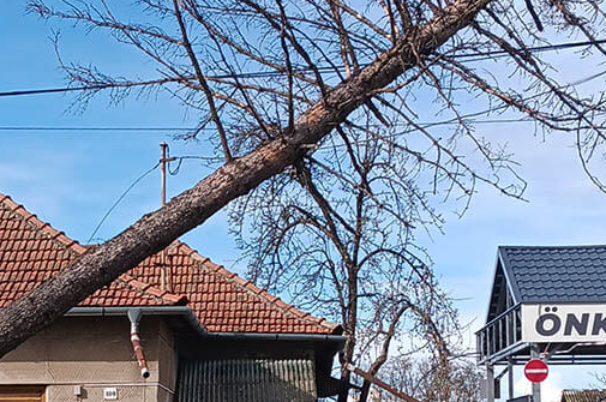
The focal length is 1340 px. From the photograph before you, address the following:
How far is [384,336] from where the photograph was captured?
2370cm

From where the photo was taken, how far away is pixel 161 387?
681 inches

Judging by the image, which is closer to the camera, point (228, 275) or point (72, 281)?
point (72, 281)

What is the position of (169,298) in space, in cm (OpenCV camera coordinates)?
(-167, 122, 1678)

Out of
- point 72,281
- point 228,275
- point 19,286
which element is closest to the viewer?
point 72,281

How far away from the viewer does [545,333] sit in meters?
24.2

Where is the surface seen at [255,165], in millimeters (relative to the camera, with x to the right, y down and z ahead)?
(-355, -263, 9894)

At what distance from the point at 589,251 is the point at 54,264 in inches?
481

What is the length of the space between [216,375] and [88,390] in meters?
3.28

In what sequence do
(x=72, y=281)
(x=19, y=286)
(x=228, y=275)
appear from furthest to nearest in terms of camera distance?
(x=228, y=275), (x=19, y=286), (x=72, y=281)

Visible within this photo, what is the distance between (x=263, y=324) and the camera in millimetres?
20378

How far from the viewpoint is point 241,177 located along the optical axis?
9855 millimetres

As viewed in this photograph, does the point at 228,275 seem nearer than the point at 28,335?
No

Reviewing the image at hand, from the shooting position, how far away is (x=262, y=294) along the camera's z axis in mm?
21438

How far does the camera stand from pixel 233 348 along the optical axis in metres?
20.5

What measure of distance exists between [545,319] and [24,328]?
1613 centimetres

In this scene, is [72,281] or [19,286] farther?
[19,286]

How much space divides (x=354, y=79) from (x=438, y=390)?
3695 cm

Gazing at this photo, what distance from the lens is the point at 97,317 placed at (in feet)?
55.1

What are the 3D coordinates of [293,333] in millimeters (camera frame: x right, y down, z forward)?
(-142, 1964, 19934)

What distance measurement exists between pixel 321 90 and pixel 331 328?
36.1 ft

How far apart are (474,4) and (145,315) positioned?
7.87m

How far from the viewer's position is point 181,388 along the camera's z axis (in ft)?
63.7
